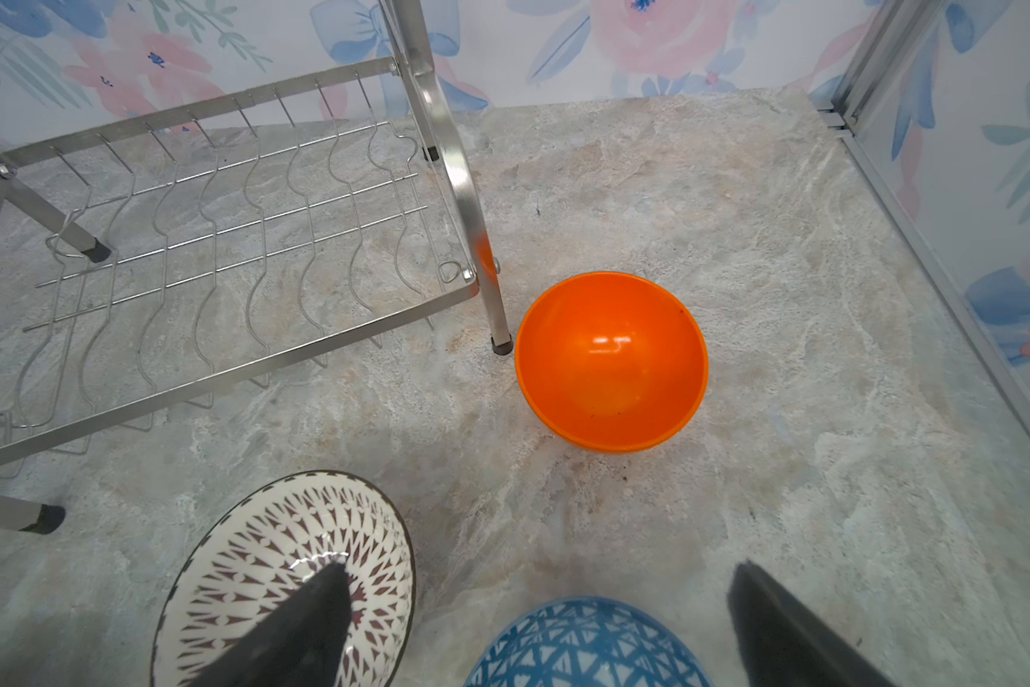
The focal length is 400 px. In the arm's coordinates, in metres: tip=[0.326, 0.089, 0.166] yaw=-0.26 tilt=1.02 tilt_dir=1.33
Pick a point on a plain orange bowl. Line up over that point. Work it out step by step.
Plain orange bowl: at (613, 365)
Where the gripper would land: (554, 603)
Error right in the picture ≈ 0.039 m
Error up in the picture ≈ 0.131 m
Picture right, in the arm's axes = (cos(yaw), sin(yaw)) = (cos(-0.26), sin(-0.26)) = (0.966, -0.257)
Picture up, in the arm's axes = (-sin(yaw), cos(yaw)) = (0.257, 0.966)
Move = error right × picture right + error up × picture up = 0.039 × (0.966, -0.257) + 0.131 × (0.257, 0.966) = (0.071, 0.117) m
Goal = tip + move = (0.326, 0.089) + (0.071, 0.117) = (0.397, 0.206) m
Distance to move = √(0.071² + 0.117²) = 0.137 m
Already lined up (within 0.02 m)? 0.137 ≥ 0.02, so no
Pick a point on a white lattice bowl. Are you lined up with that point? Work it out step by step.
White lattice bowl: at (315, 519)
Where the gripper would land: (554, 603)
Error right in the picture ≈ -0.137 m
Error up in the picture ≈ 0.038 m
Picture right, in the arm's axes = (cos(yaw), sin(yaw)) = (cos(-0.26), sin(-0.26)) = (0.966, -0.257)
Picture up, in the arm's axes = (-sin(yaw), cos(yaw)) = (0.257, 0.966)
Move = error right × picture right + error up × picture up = -0.137 × (0.966, -0.257) + 0.038 × (0.257, 0.966) = (-0.123, 0.072) m
Goal = tip + move = (0.326, 0.089) + (-0.123, 0.072) = (0.203, 0.161) m
Distance to move = √((-0.123)² + 0.072²) = 0.143 m
Lined up (within 0.02 m)? 0.143 ≥ 0.02, so no
